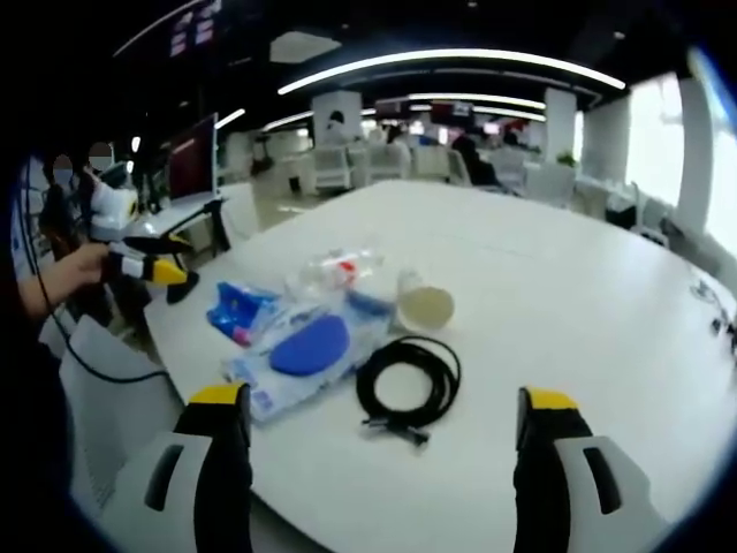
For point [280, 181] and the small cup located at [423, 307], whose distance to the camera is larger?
My answer is point [280, 181].
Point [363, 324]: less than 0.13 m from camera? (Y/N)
N.
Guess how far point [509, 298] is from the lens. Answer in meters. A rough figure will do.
Close to 0.35 m.
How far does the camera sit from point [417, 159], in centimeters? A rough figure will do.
It's 427 cm away.
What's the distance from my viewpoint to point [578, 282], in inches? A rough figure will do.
I'd estimate 15 in.
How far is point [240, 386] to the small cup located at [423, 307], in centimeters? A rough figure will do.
Somewhere around 23 cm.
